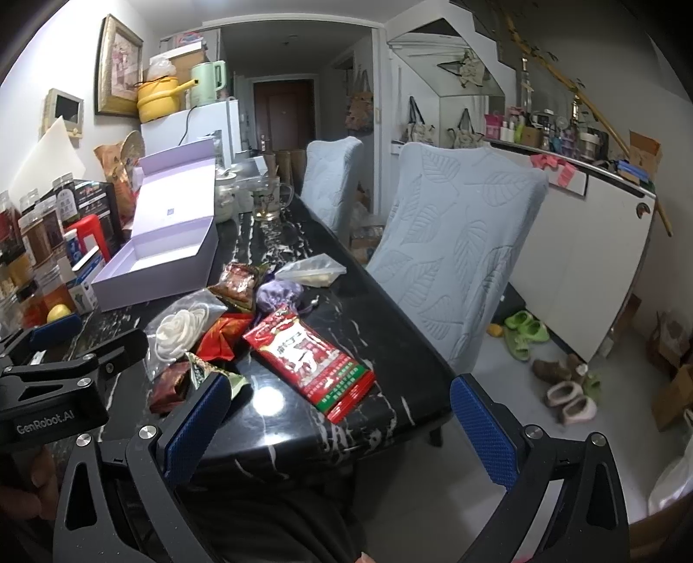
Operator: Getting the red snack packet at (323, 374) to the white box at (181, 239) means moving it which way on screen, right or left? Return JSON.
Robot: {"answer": "left"}
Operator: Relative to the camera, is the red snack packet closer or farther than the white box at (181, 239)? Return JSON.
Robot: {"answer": "closer"}
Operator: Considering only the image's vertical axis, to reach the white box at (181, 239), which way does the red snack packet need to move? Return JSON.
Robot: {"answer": "up"}
